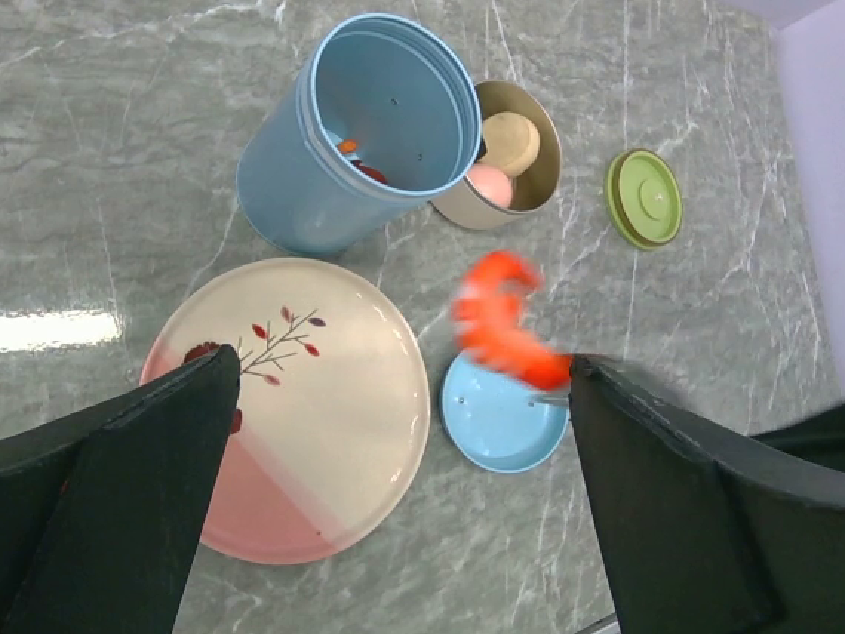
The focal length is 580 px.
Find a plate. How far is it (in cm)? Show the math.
Location: (332, 418)
Edge pixels: (242, 266), (349, 546)
Size in the image = sqrt((349 - 242)^2 + (546 - 266)^2) = 300 px
Actual size ≈ 21.0 cm
Depth = focal length * actual size / size in the image = 580 * 21.0 / 300 = 40.6 cm
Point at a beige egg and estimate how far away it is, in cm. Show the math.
Location: (510, 137)
Edge pixels: (496, 166), (521, 116)
Size in the image = sqrt((521 - 496)^2 + (166 - 116)^2) = 56 px
Actual size ≈ 5.0 cm
Depth = focal length * actual size / size in the image = 580 * 5.0 / 56 = 51.8 cm
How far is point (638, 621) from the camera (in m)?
0.101
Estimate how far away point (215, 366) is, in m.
0.135
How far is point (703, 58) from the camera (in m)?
0.771
